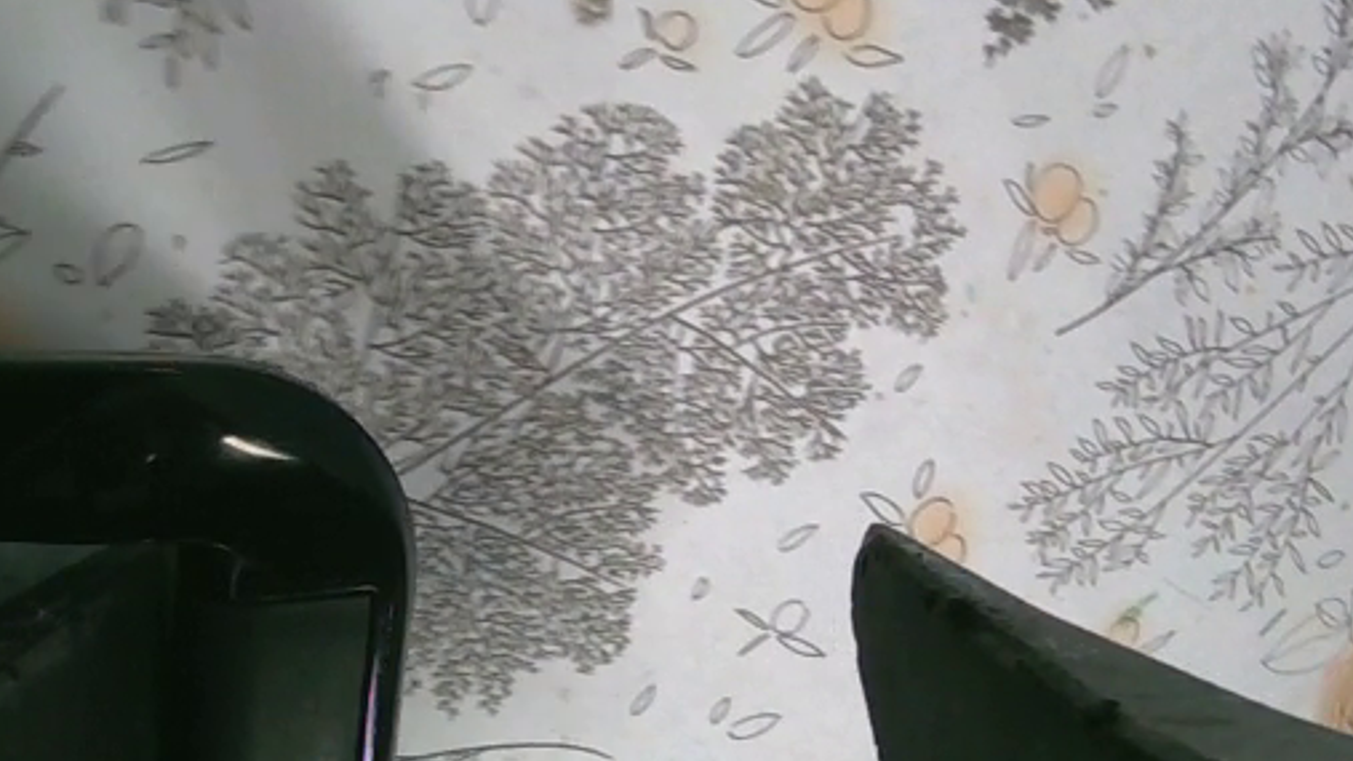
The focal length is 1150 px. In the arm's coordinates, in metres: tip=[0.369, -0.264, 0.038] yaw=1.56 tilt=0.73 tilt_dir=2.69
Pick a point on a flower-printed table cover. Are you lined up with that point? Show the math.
Flower-printed table cover: pixel (962, 145)
Going straight down, the gripper lands at: (461, 491)
Error right in the picture ≈ 0.084 m
Error up in the picture ≈ 0.051 m
Picture right, in the arm's axes = (cos(yaw), sin(yaw)) = (cos(1.56), sin(1.56)) = (0.011, 1.000)
Picture up, in the arm's axes = (-sin(yaw), cos(yaw)) = (-1.000, 0.011)
Move = error right × picture right + error up × picture up = 0.084 × (0.011, 1.000) + 0.051 × (-1.000, 0.011) = (-0.050, 0.085) m
New position = tip + move = (0.369, -0.264) + (-0.050, 0.085) = (0.319, -0.179) m
Distance to move = √((-0.050)² + 0.085²) = 0.099 m
Lined up (within 0.02 m)? 0.099 ≥ 0.02, so no
